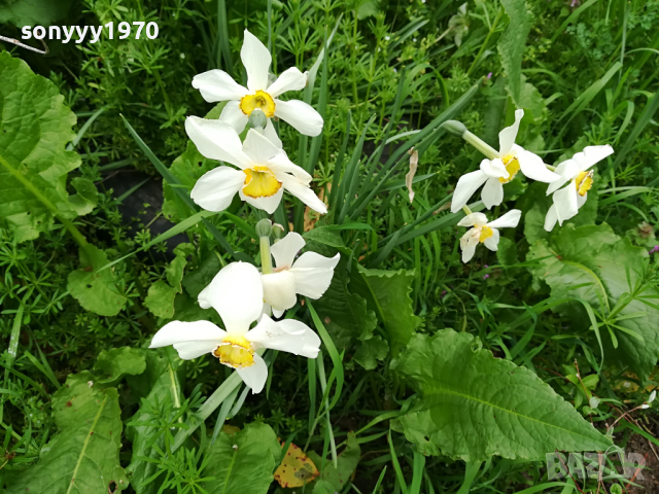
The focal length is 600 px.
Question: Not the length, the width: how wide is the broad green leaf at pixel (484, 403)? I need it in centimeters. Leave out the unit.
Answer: 5.2

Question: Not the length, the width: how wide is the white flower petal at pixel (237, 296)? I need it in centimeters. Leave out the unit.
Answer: 2.7

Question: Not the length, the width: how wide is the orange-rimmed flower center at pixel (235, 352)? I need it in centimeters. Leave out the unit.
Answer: 1.5

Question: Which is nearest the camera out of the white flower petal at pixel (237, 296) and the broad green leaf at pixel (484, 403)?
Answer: white flower petal

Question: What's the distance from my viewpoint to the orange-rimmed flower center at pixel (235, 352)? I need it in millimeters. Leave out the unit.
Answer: 243

